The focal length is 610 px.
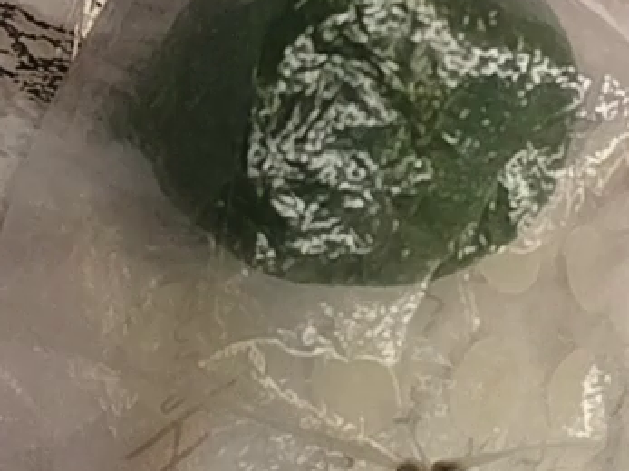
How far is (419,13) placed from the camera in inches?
4.47

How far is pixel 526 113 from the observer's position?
126 mm

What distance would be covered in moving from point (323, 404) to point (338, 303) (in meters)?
0.024

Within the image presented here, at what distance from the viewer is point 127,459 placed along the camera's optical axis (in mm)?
114

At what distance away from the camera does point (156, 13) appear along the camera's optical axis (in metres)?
0.117

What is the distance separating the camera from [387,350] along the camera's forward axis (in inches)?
5.62

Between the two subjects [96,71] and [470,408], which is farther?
[470,408]

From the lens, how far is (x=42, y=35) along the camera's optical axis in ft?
0.357

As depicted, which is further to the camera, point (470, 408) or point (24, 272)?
point (470, 408)

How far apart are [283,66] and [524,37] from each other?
0.053 metres

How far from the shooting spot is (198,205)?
119 mm

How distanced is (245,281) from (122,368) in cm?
3.1

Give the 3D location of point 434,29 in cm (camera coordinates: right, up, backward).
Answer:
(2.3, 4.1, -11.5)

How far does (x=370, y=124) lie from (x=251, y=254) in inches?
1.39

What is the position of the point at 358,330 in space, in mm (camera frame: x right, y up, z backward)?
(10, -22, -138)

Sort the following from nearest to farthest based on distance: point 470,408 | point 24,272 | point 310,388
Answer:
1. point 24,272
2. point 310,388
3. point 470,408

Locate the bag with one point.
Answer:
[595, 339]

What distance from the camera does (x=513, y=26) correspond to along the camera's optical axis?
121 millimetres
